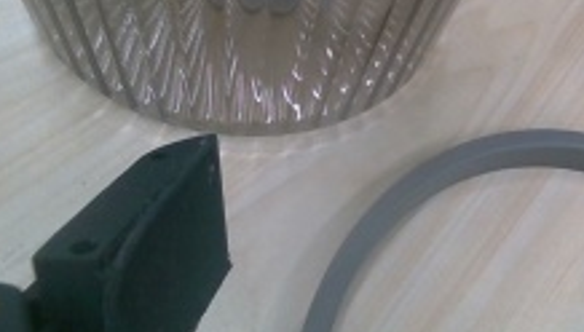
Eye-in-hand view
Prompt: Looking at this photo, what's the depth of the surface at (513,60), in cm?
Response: About 24.8 cm

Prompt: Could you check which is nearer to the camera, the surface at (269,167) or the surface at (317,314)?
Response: The surface at (317,314)

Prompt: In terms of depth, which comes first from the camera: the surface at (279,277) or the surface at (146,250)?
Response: The surface at (146,250)

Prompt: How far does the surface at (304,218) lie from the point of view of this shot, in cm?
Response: About 20.2 cm

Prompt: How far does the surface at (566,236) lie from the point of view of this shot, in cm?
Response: About 20.8 cm

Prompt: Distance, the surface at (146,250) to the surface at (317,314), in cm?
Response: About 11.0 cm

